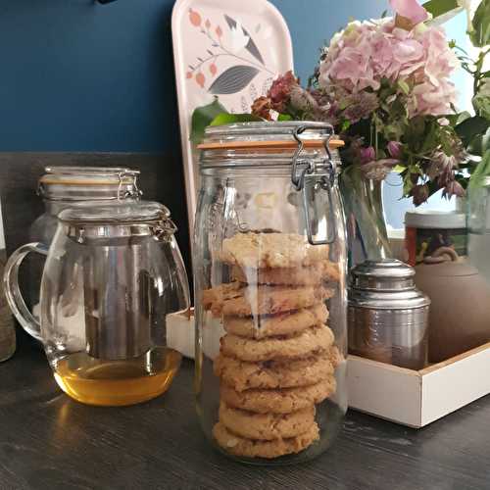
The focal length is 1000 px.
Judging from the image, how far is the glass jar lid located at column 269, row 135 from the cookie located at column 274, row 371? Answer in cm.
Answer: 17.6
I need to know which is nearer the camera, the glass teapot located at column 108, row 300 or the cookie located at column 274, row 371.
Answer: cookie
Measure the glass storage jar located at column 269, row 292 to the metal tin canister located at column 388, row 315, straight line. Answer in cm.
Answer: 15.2
